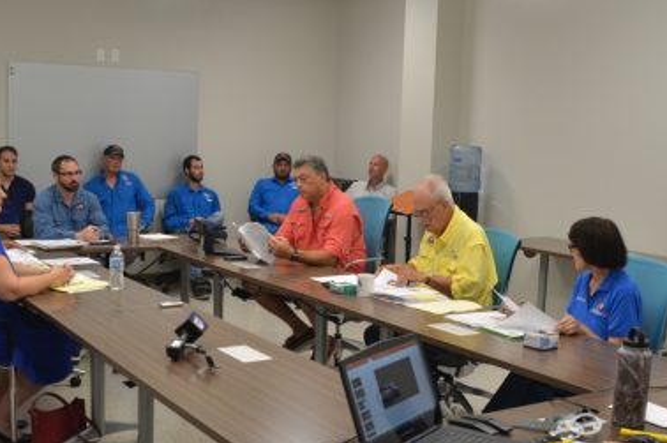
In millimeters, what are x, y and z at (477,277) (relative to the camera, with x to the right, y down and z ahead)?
(659, 259, 3966)

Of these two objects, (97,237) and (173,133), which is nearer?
(97,237)

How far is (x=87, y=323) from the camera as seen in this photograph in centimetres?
329

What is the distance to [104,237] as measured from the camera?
5781 millimetres

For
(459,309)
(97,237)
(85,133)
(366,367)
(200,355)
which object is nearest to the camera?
(366,367)

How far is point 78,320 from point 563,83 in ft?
14.5

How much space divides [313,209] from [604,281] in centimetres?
213

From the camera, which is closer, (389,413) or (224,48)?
(389,413)

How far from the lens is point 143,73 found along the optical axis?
307 inches

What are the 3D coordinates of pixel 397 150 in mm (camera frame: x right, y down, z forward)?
(602, -659, 8107)

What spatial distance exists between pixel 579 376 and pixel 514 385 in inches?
20.3

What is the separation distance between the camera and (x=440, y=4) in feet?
23.3

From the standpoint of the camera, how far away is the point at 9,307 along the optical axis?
12.3ft

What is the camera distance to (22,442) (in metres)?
3.83

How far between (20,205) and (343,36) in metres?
3.66

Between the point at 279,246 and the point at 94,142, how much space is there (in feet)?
11.0

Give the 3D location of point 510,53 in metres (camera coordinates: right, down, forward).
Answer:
(1.42, -1.34, 6.93)

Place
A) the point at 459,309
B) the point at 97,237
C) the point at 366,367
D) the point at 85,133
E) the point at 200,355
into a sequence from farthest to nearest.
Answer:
the point at 85,133 > the point at 97,237 > the point at 459,309 > the point at 200,355 > the point at 366,367

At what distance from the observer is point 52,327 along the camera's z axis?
383 cm

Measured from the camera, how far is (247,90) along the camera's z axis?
27.6ft

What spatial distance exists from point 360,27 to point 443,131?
1811 millimetres

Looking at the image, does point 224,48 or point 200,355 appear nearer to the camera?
point 200,355

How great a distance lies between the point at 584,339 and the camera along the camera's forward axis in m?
3.14
